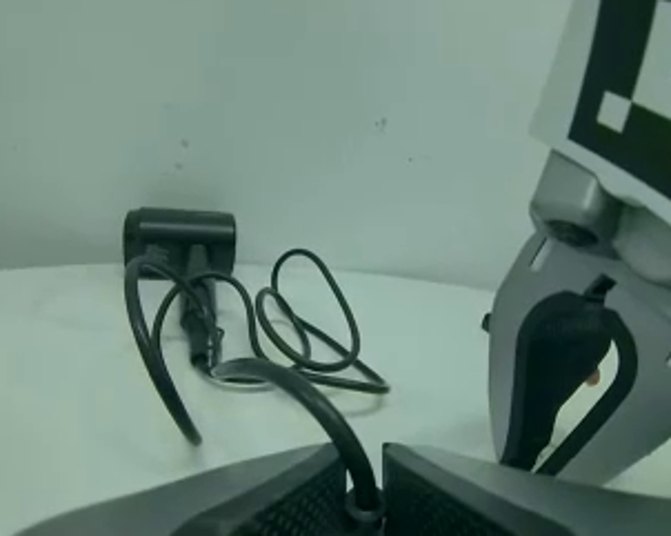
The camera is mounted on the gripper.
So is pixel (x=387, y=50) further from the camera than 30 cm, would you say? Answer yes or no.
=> Yes
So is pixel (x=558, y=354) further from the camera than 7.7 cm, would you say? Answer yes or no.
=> Yes
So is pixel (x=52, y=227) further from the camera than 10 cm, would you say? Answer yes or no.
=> Yes
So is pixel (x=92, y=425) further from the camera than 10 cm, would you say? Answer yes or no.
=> Yes
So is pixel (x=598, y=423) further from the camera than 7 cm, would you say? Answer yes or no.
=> Yes
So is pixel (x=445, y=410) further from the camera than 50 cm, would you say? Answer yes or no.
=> No
